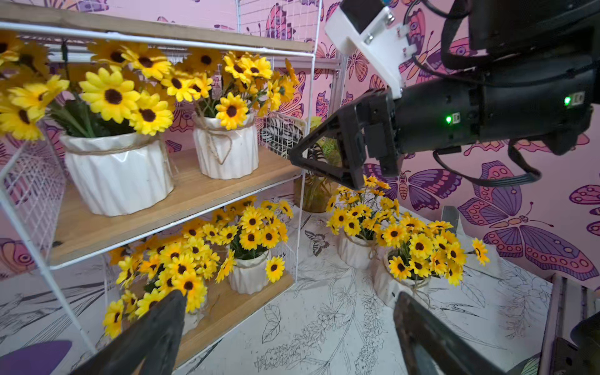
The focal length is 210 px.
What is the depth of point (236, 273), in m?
0.40
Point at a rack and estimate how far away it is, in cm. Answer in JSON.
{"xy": [65, 235], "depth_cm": 20.1}
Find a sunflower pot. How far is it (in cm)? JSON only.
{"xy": [117, 167], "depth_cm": 20.6}
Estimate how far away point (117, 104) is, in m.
0.18
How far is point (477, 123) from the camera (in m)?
0.16
